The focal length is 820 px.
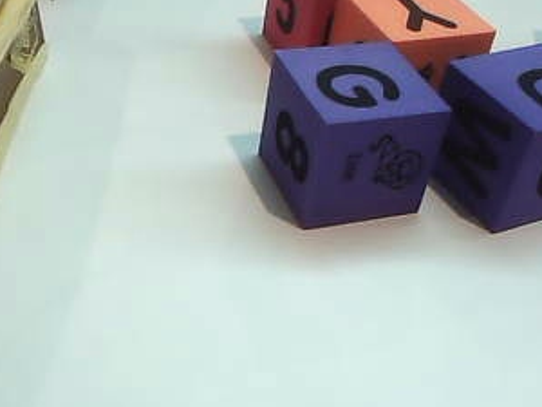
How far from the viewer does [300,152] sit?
303 mm

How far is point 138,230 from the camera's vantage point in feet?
0.982

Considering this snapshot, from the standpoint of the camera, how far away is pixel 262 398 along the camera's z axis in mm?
250

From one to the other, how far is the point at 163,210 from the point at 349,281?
0.244ft

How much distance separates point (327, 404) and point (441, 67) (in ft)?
0.536

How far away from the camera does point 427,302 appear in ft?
0.957

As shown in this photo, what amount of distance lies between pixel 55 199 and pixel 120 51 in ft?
0.376

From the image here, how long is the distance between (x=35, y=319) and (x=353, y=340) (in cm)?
10.3

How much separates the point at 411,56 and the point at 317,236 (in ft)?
0.290

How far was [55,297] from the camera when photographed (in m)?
0.269

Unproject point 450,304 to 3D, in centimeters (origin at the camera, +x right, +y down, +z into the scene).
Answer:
(6.3, 3.5, 29.2)

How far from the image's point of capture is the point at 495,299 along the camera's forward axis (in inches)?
11.70

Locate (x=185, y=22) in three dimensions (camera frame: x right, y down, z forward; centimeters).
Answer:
(-4.5, -9.5, 42.5)

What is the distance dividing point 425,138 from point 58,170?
141 millimetres

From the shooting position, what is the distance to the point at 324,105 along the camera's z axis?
0.945 ft

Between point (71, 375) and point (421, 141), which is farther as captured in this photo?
point (421, 141)

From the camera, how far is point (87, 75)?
0.374 meters

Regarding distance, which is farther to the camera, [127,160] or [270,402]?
[127,160]

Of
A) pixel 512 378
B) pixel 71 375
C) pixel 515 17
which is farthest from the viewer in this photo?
pixel 515 17

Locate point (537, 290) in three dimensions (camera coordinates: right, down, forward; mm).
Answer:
(96, 31, 304)

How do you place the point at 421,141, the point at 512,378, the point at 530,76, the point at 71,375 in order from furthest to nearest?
the point at 530,76 → the point at 421,141 → the point at 512,378 → the point at 71,375

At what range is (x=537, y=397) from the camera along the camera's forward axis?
26.7 centimetres

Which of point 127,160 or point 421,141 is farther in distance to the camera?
point 127,160
